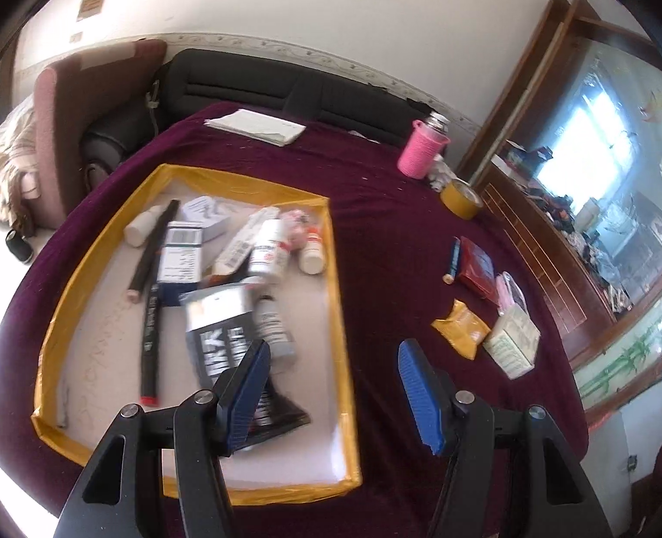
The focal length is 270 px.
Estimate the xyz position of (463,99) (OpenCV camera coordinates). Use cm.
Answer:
(95.0, -123.5, 145.7)

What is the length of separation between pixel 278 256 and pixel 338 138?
536mm

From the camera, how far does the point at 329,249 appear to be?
0.273 m

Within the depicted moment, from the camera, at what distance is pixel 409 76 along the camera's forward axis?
4.528ft

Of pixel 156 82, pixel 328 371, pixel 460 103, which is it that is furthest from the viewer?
pixel 460 103

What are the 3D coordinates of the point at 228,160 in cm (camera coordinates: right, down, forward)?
(-17.5, -18.8, 40.6)

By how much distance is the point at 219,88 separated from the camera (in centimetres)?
114.9

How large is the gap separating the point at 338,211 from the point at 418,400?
1.140 ft

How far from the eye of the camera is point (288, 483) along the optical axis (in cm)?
14.1

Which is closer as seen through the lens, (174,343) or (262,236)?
(174,343)

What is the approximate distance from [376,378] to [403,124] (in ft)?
5.405

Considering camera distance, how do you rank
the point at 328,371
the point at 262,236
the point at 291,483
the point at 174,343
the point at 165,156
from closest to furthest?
the point at 291,483, the point at 174,343, the point at 328,371, the point at 262,236, the point at 165,156

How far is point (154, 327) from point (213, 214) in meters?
0.140

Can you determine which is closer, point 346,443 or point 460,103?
point 346,443

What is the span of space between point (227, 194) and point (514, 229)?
4.279 ft

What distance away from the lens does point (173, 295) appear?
0.193 meters

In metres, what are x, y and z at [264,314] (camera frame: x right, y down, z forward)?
(-0.051, 0.035, 0.199)

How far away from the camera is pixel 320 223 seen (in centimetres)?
30.7

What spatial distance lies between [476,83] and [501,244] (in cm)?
159.6

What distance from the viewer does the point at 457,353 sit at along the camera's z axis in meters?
0.286

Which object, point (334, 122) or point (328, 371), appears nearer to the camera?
point (328, 371)

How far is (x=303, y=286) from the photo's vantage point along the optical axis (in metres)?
0.273

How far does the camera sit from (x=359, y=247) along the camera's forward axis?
35.8 cm
